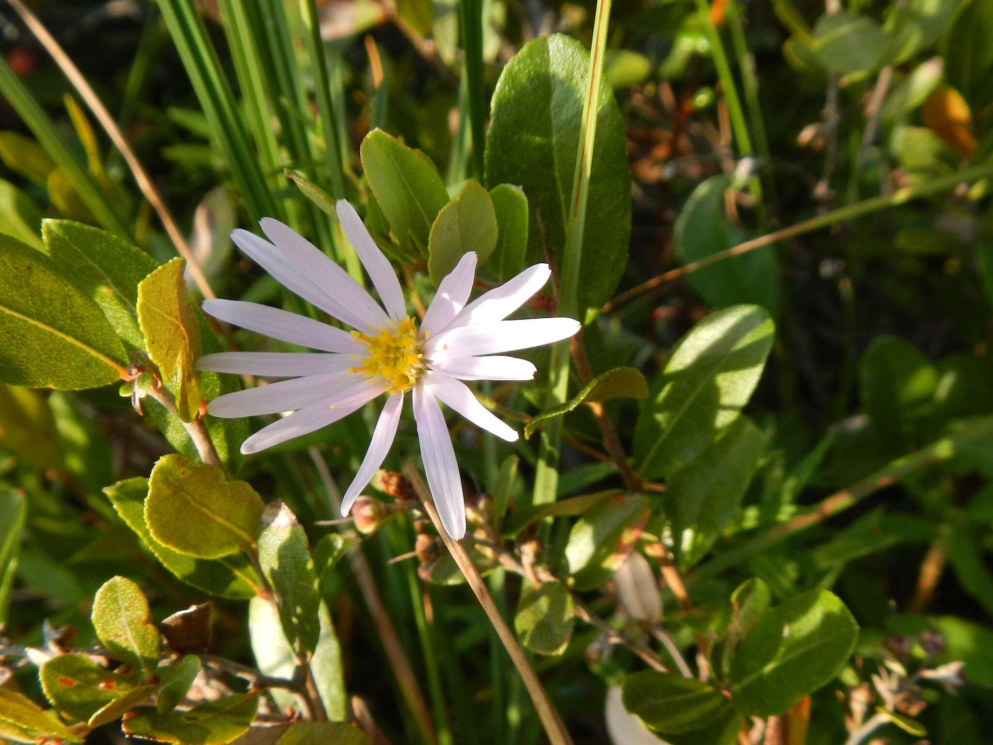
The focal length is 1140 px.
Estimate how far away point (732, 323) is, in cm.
12.3
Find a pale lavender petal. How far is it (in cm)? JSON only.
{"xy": [282, 326], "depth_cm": 11.7}
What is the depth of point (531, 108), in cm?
11.5
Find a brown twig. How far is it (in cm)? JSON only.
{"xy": [189, 426], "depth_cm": 11.0}
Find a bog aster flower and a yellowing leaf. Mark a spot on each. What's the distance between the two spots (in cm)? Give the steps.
Bog aster flower: pixel (376, 352), depth ≈ 12.3 cm
Yellowing leaf: pixel (172, 332), depth ≈ 10.3 cm
Gap in the image plane ≈ 1.6 cm
Depth gap = 12.3 - 10.3 = 2.0 cm
Straight-line distance = √(gap in the image plane² + depth gap²) = √(1.6² + 2.0²) = 2.6 cm
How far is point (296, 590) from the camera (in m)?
0.116
